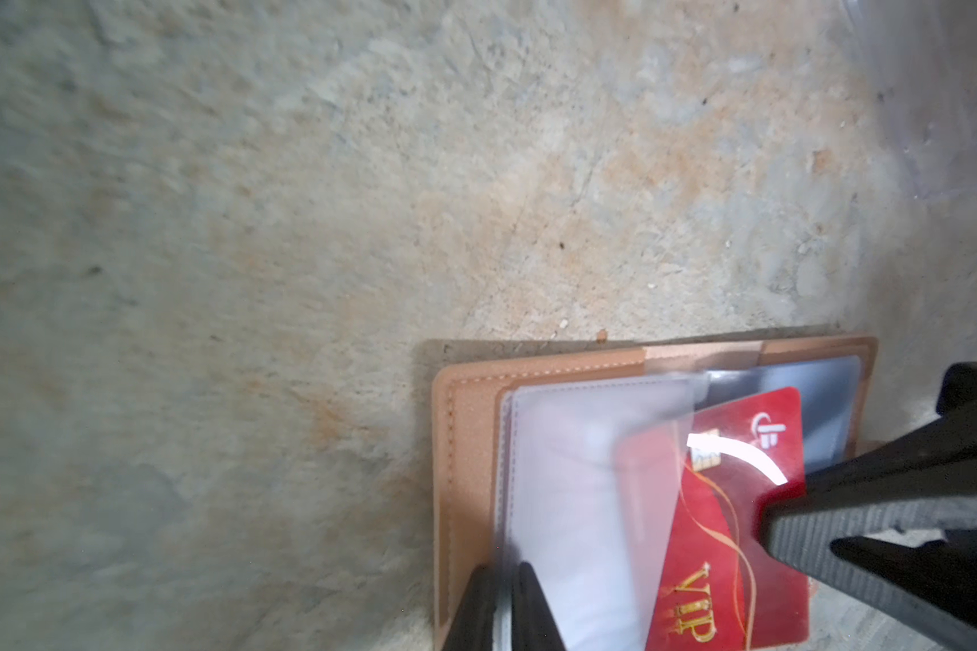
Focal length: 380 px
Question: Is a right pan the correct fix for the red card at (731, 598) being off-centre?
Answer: Yes

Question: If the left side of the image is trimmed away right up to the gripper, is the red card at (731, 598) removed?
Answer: No

